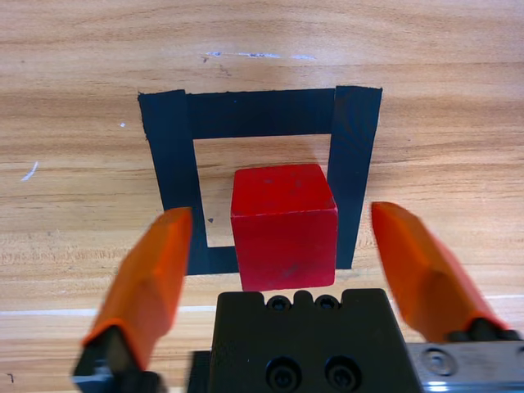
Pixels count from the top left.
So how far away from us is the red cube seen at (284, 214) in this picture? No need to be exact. 11 cm.
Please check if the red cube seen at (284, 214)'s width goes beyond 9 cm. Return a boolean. False
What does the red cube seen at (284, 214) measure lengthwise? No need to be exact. 5 cm.
